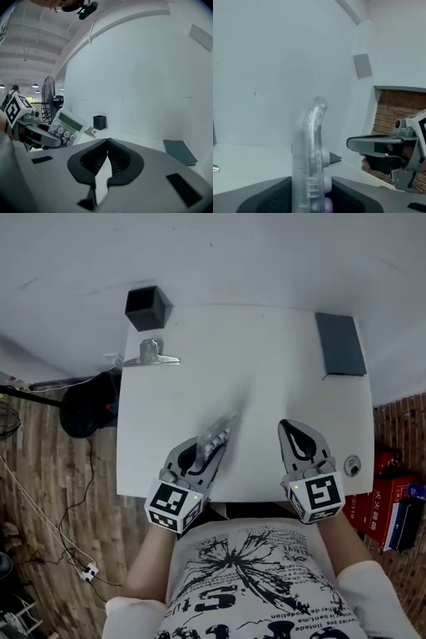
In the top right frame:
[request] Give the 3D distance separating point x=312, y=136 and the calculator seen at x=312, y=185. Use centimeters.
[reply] That's roughly 3.7 cm.
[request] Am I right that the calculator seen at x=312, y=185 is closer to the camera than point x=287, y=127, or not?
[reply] Yes
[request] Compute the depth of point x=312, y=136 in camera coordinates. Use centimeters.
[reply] Close to 7.5 cm.
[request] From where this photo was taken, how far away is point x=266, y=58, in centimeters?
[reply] I'd say 47.4 cm.
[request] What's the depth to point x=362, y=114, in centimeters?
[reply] The camera is 96.0 cm from point x=362, y=114.
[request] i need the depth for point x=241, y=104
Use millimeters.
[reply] Maybe 397 mm.
